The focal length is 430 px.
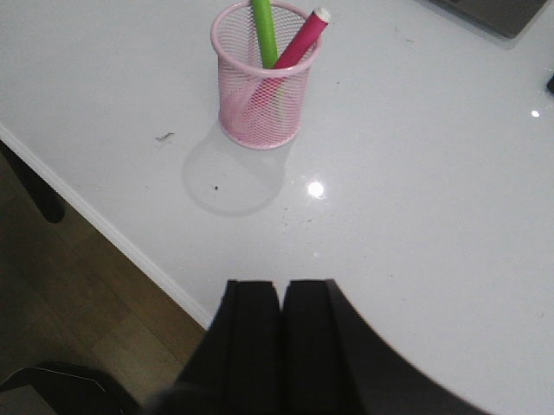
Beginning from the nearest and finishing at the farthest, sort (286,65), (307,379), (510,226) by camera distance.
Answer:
(307,379)
(286,65)
(510,226)

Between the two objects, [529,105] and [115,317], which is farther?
[115,317]

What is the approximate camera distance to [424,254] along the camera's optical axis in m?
0.367

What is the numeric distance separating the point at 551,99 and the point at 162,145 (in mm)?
425

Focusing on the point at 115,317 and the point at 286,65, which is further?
the point at 115,317

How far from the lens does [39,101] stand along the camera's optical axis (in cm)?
41.6

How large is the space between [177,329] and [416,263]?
32.80 inches

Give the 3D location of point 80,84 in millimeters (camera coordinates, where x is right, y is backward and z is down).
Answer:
(-194, -431, -114)

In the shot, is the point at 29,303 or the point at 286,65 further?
the point at 29,303

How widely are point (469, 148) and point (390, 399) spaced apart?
0.412 meters

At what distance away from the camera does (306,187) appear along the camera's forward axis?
1.286 feet

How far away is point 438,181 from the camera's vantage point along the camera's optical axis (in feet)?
1.339

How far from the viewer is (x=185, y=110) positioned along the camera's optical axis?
0.426 metres

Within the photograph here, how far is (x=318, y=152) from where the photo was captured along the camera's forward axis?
1.356 ft

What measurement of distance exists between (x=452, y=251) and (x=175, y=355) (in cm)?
83.8

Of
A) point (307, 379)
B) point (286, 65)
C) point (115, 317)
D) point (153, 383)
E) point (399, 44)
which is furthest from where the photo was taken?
point (115, 317)

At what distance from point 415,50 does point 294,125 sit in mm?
202

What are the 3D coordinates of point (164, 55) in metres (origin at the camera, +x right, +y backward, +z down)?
(-0.119, -0.462, -0.153)

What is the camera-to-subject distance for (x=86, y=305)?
1073 millimetres

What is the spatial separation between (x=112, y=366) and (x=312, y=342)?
3.485 ft

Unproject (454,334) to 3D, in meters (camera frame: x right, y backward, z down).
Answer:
(0.140, -0.334, 0.106)

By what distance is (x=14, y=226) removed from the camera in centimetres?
116.2

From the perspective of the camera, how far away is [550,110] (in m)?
0.469
